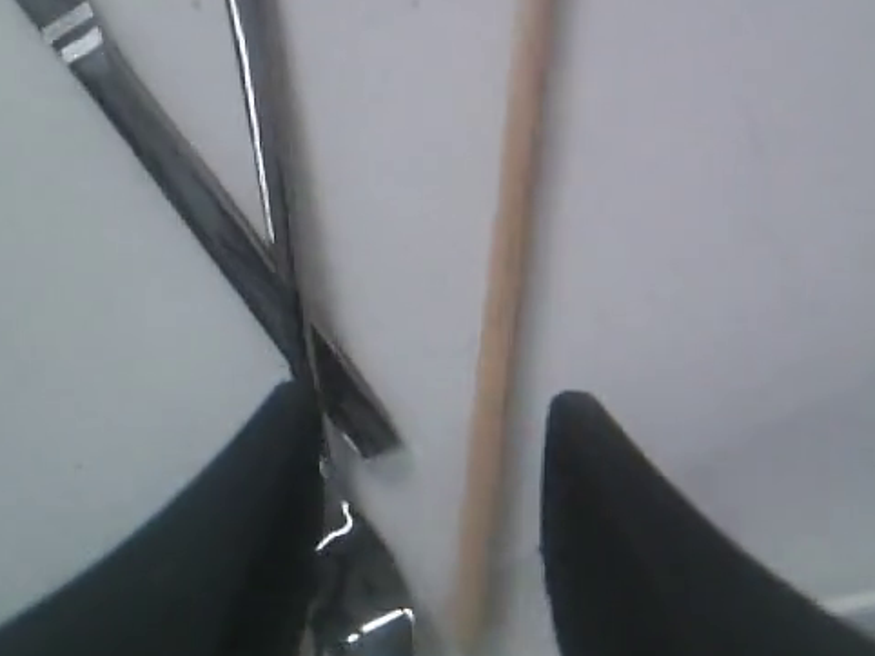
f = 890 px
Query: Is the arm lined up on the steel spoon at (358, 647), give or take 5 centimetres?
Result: Nope
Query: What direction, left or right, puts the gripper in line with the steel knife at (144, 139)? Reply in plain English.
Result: Hmm, left.
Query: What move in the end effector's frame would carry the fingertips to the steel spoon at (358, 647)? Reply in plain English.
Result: It's 2.2 centimetres left, 8.6 centimetres down and 6.8 centimetres forward.
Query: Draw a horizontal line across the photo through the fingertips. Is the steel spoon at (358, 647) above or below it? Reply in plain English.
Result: In the photo, the steel spoon at (358, 647) is below the fingertips.
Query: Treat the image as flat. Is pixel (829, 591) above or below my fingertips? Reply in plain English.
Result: Pixel (829, 591) appears below the fingertips in the image.
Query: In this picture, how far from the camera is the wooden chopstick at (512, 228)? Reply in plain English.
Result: Close to 21.3 centimetres.
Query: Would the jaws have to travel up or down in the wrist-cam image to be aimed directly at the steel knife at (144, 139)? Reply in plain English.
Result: Needs to go up.
